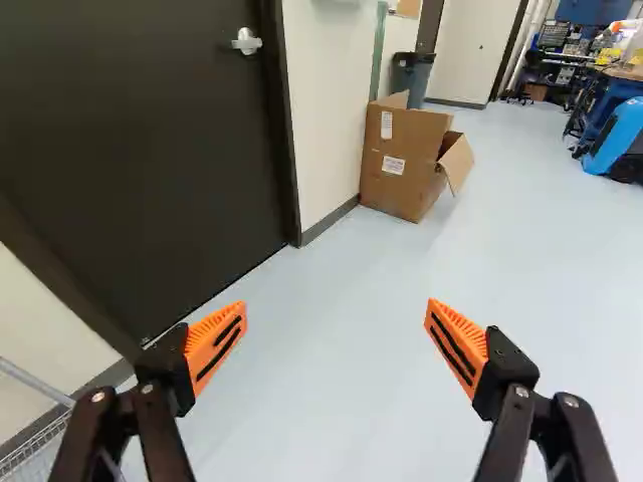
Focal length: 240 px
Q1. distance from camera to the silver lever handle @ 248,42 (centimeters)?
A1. 81.0

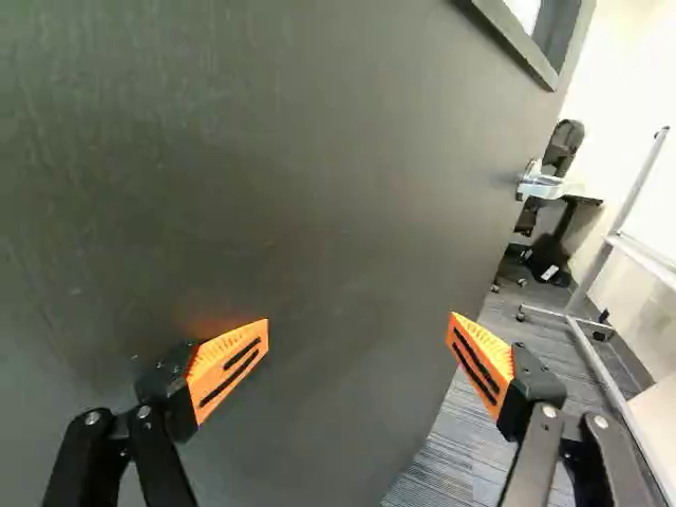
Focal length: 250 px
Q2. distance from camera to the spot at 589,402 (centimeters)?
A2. 117.7

